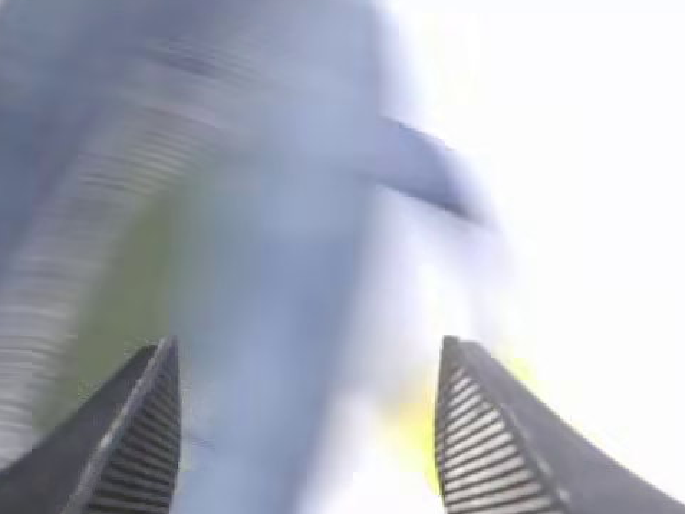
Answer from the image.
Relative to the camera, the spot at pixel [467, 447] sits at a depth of 102 mm.
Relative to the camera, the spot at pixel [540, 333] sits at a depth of 313 mm.
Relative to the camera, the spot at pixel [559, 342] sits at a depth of 312 mm.
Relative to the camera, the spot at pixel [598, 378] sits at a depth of 306 mm.
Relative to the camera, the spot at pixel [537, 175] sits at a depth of 338 mm.
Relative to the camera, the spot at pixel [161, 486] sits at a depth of 108 mm.
